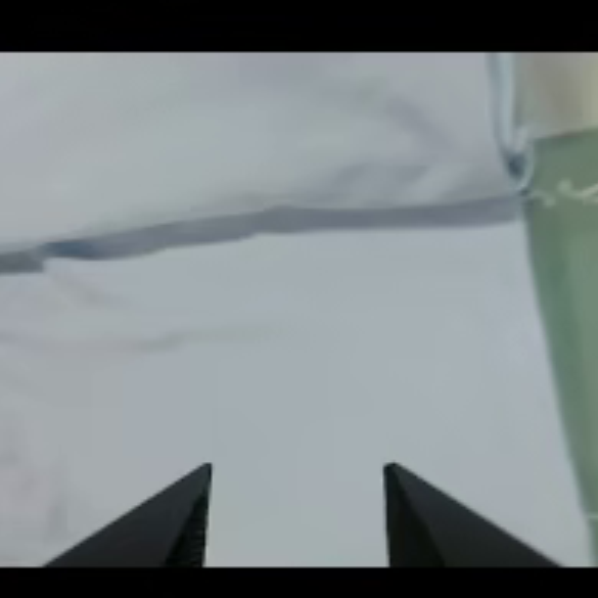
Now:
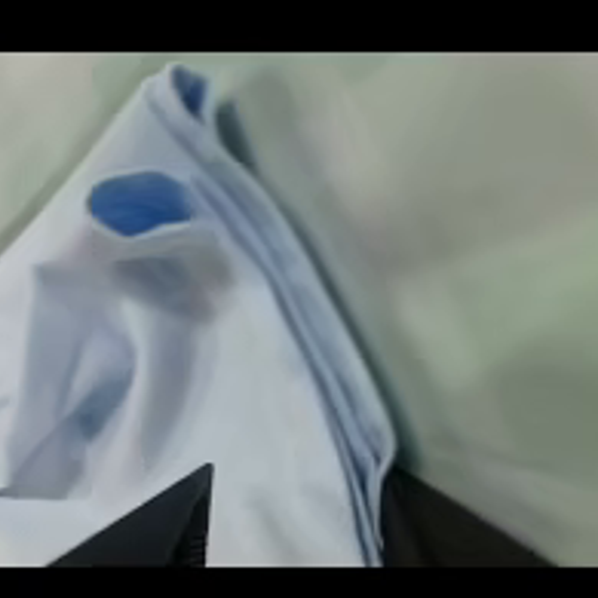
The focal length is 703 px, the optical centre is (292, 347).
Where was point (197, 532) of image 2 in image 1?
on the gripper
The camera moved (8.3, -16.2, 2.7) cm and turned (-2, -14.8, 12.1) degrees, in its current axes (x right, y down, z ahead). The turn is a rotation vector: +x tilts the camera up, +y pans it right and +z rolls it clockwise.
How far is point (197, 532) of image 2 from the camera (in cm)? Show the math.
In image 1: it moves with the camera, so can't triangulate
Depth by eye ≈ 17.1 cm
